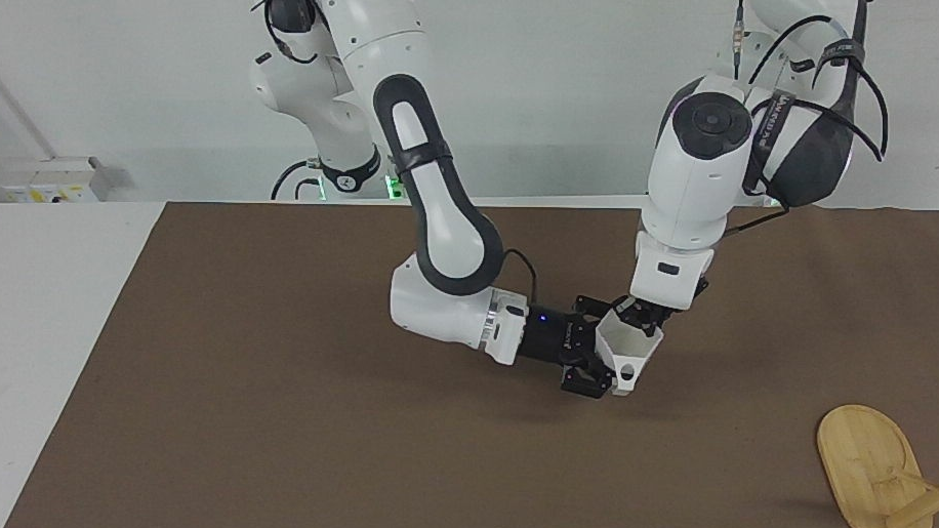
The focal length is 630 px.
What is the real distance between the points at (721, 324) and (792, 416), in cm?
19.5
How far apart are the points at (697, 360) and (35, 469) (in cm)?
100.9
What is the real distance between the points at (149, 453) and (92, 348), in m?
0.24
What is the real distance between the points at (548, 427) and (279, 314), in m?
0.51
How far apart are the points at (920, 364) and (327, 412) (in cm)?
96.5
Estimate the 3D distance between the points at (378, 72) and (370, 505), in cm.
57.3
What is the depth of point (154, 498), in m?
0.89
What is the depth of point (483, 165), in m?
1.94
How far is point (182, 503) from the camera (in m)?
0.89
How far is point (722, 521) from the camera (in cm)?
88.7
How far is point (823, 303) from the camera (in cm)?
111.0
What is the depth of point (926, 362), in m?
1.05
